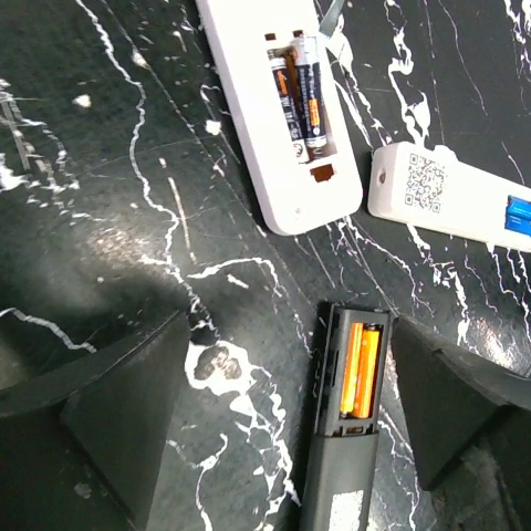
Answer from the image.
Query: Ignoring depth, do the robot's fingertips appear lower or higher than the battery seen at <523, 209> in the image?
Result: lower
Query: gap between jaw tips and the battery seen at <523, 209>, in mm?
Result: 188
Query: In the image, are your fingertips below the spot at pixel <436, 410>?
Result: no
